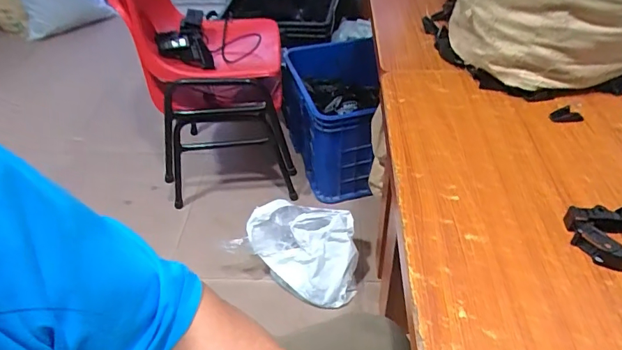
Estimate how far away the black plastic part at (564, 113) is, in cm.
60.2
